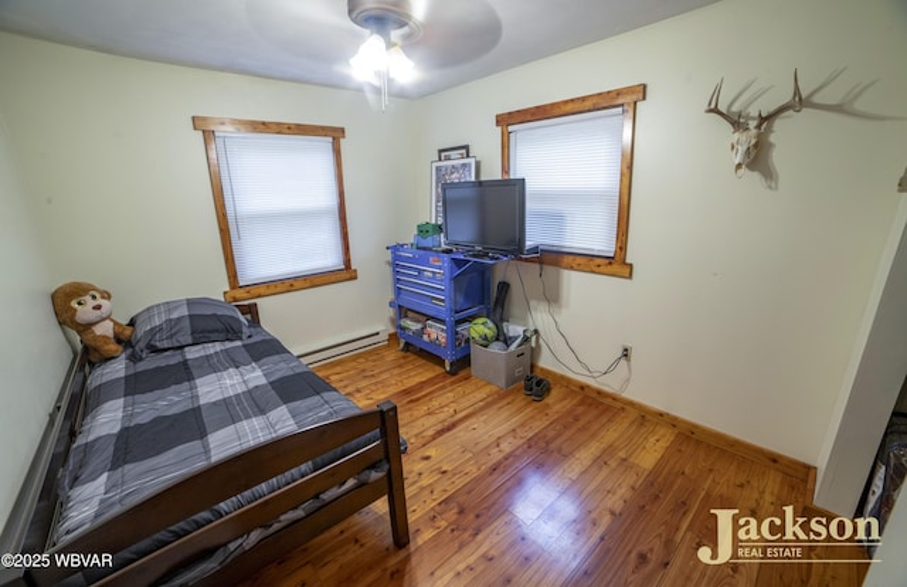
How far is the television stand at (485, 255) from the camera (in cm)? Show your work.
Edges: (463, 253), (506, 258)
Real span ≈ 32.5 cm
Span in the image = √((506 - 463)² + (258 - 253)²) = 43 px
Focal length ≈ 370 px
Depth = focal length · real span / span in the image = 370 · 32.5 / 43 = 279.7 cm
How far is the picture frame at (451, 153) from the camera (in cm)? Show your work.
Edges: (437, 155), (469, 150)
Real span ≈ 29.2 cm
Span in the image = √((469 - 437)² + (155 - 150)²) = 32 px
Depth = focal length · real span / span in the image = 370 · 29.2 / 32 = 337.6 cm
